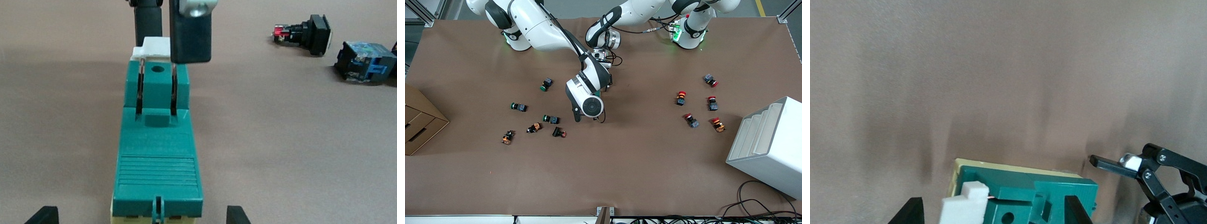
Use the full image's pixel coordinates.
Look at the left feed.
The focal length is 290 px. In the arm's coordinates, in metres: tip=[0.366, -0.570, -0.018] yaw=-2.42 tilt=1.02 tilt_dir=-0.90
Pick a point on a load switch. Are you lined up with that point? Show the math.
Load switch: pixel (156, 155)
Spot straight below the gripper: (142, 222)
Error right in the image ≈ 0.006 m
Error up in the image ≈ 0.015 m
Image right, in the arm's axes = (cos(yaw), sin(yaw)) = (cos(-2.42), sin(-2.42)) = (-0.751, -0.661)
Image up, in the arm's axes = (-sin(yaw), cos(yaw)) = (0.661, -0.751)
Move = error right × image right + error up × image up = 0.006 × (-0.751, -0.661) + 0.015 × (0.661, -0.751) = (0.005, -0.015) m
New position = tip + move = (0.366, -0.570) + (0.005, -0.015) = (0.371, -0.585) m
Distance to move = √(0.005² + (-0.015)²) = 0.016 m
Lined up (within 0.02 m)? 0.016 < 0.02, so yes
